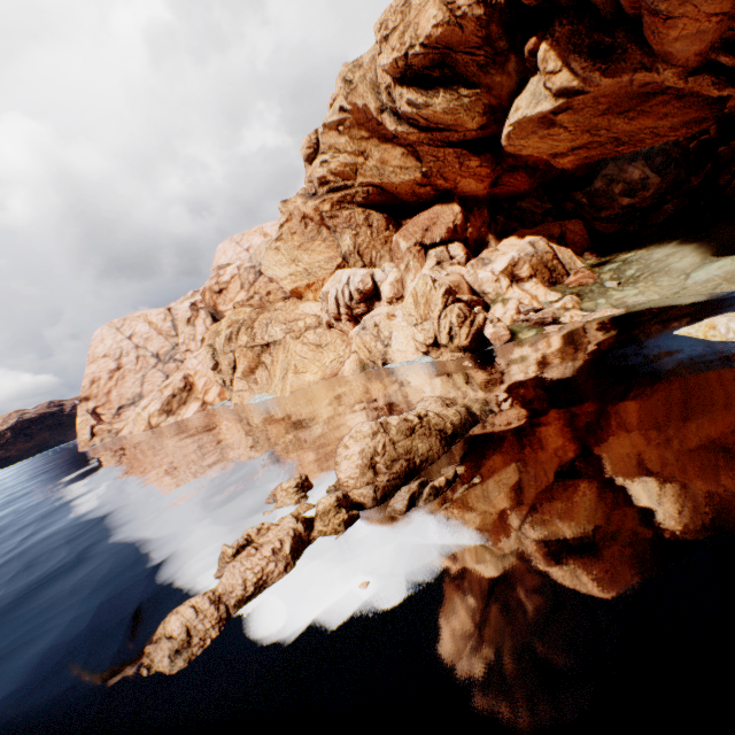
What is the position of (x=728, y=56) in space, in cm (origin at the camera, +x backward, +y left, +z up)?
(-2030, -1995, 1716)

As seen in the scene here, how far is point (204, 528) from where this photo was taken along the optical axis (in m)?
17.8

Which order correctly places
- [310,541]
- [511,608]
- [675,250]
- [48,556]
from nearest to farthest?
[511,608]
[310,541]
[48,556]
[675,250]

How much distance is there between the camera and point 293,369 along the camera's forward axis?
173 feet

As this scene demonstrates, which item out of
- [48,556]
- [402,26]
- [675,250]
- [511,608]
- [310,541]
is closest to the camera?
[511,608]

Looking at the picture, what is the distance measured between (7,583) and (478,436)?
26.4m

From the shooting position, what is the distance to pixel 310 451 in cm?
2341

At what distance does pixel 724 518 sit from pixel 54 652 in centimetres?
2011

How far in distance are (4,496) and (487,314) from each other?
71052 mm

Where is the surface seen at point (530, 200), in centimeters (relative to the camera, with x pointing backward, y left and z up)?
(-5231, -2313, 2379)

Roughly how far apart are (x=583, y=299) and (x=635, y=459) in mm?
27640

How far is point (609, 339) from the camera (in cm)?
2367

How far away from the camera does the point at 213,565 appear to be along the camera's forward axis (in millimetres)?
14250

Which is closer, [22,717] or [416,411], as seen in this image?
[22,717]

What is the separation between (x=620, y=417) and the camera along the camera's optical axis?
14.1 meters

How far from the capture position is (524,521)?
10.5 metres

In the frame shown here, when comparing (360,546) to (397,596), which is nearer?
(397,596)

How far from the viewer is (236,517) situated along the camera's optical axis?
17812 millimetres

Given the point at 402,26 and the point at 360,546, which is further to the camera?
the point at 402,26

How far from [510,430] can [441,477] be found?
186 inches

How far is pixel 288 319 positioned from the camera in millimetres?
60562

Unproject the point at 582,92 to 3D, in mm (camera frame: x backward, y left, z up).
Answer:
(-26594, -15582, 19904)

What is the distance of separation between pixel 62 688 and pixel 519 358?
27.5 metres
